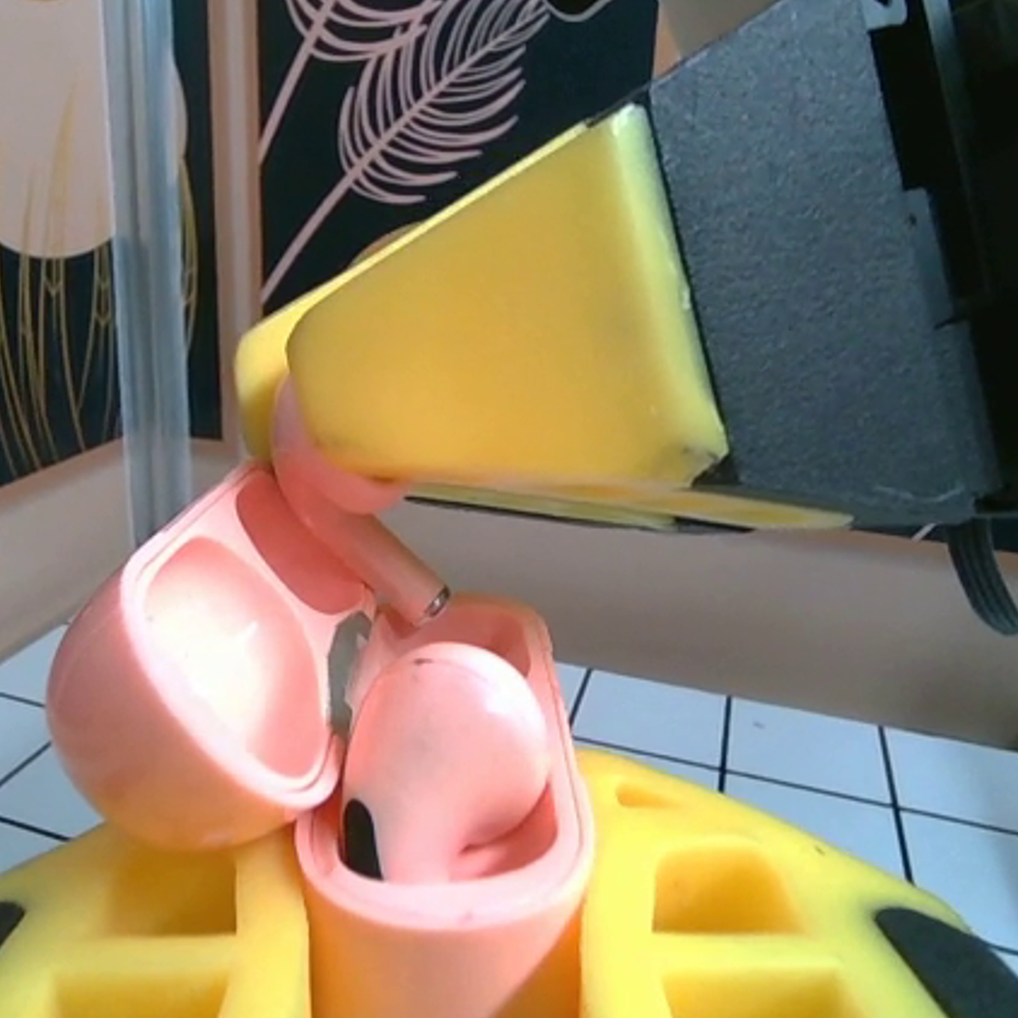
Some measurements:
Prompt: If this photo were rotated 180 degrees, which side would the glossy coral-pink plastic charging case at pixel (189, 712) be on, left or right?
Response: right

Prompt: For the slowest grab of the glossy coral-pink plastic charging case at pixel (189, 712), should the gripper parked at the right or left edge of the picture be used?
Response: right

